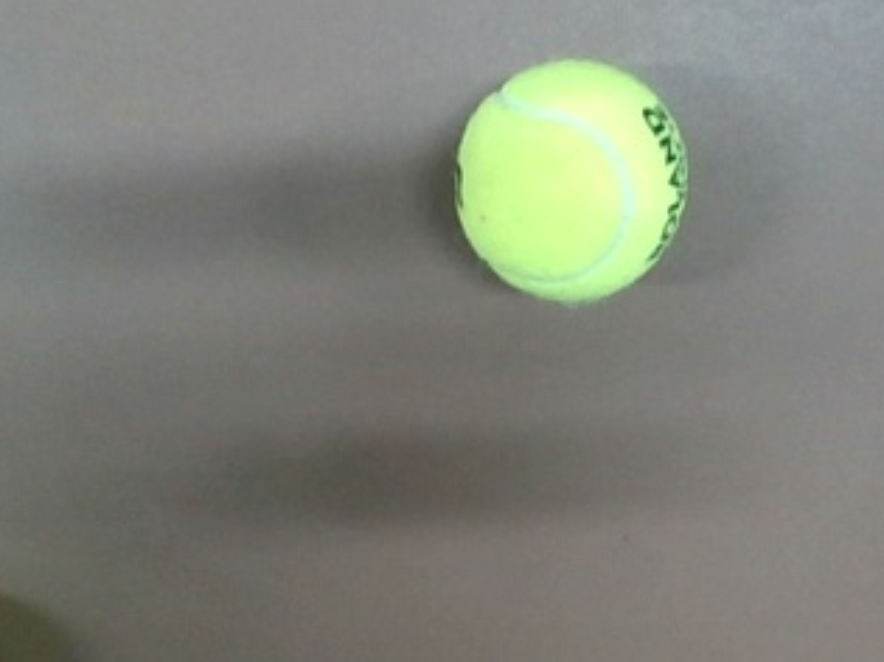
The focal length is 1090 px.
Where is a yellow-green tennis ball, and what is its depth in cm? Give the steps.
Pixel: (573, 161)
Edges: (572, 63), (572, 301)
Size in the image = 301 - 63 = 238 px
True size ~ 6.6 cm
Distance from the camera = focal length * true size / size in the image = 1090 * 6.6 / 238 = 30.2 cm
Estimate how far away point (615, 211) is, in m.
0.290
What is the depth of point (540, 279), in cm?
30.3
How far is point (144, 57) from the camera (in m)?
0.339
